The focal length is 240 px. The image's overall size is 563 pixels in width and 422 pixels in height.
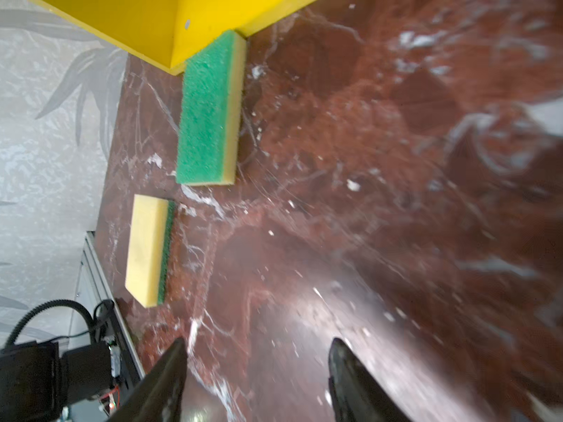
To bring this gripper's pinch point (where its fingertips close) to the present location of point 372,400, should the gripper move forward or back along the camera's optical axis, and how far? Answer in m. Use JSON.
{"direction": "back", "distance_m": 0.027}

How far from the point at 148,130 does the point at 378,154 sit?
0.321 meters

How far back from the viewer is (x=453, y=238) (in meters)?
0.112

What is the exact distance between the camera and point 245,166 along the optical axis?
0.196 metres

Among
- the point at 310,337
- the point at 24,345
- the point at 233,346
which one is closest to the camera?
the point at 310,337

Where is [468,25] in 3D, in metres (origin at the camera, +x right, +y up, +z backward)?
(0.081, 0.076, -0.115)

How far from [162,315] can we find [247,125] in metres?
0.225

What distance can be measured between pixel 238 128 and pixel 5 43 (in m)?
0.469

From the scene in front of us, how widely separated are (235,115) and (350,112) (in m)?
0.098

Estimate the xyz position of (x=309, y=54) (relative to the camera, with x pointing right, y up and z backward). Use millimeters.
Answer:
(17, 99, -165)

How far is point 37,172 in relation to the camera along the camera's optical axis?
413mm

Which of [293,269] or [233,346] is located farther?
[233,346]

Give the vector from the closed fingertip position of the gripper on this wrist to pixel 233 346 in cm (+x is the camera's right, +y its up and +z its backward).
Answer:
(-2.7, -5.2, -9.6)

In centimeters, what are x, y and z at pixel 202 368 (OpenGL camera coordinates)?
(-7.4, -13.6, -21.2)

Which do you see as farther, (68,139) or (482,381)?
(68,139)

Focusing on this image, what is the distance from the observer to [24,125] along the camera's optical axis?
379 mm

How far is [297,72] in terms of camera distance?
0.557ft

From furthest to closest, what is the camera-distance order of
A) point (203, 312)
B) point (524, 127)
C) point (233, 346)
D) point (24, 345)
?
1. point (24, 345)
2. point (203, 312)
3. point (233, 346)
4. point (524, 127)

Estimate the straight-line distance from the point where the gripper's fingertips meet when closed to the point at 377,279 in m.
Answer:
0.073

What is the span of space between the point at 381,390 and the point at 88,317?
47.3 centimetres

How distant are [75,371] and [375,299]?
366 mm

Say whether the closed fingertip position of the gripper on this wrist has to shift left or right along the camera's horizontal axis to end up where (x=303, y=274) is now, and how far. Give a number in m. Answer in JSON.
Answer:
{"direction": "right", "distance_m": 0.025}

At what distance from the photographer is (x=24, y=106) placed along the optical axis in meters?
0.373

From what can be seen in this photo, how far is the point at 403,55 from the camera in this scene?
5.11 inches

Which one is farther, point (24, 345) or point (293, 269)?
point (24, 345)

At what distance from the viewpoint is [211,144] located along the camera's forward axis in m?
0.193

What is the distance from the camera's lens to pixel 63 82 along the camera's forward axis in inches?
15.76
